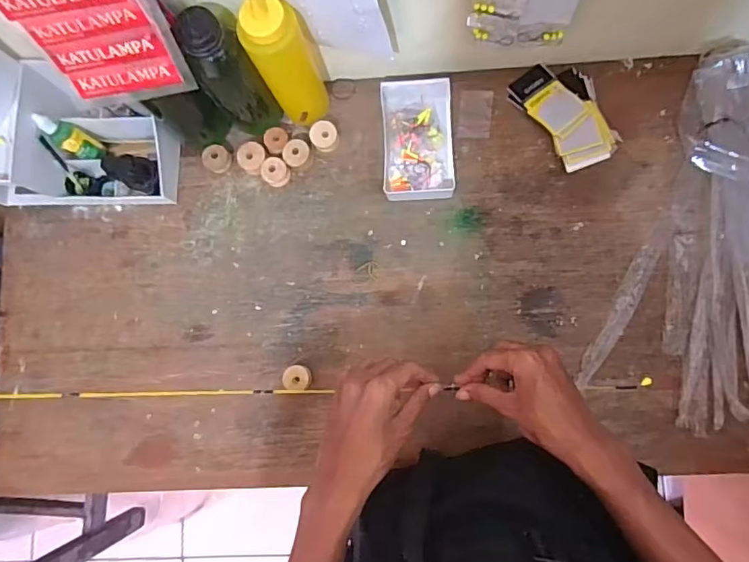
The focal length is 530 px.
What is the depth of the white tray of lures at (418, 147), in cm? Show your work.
Edges: (413, 79), (420, 200)
Physical span ≈ 14.7 cm
Span in pixels = √((420 - 413)² + (200 - 79)²) = 121 px
Distance = focal length × physical span / span in pixels = 530 × 14.7 / 121 = 64.4 cm
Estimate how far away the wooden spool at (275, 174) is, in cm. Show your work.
Edges: (275, 156), (275, 187)
Physical span ≈ 3.8 cm
Span in pixels = 187 - 156 = 31 px
Distance = focal length × physical span / span in pixels = 530 × 3.8 / 31 = 65.0 cm
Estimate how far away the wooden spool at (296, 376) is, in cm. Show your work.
Edges: (281, 377), (312, 377)
Physical span ≈ 3.6 cm
Span in pixels = 312 - 281 = 31 px
Distance = focal length × physical span / span in pixels = 530 × 3.6 / 31 = 61.5 cm
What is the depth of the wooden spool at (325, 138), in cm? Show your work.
Edges: (323, 119), (323, 152)
Physical span ≈ 4.0 cm
Span in pixels = 152 - 119 = 33 px
Distance = focal length × physical span / span in pixels = 530 × 4.0 / 33 = 64.2 cm
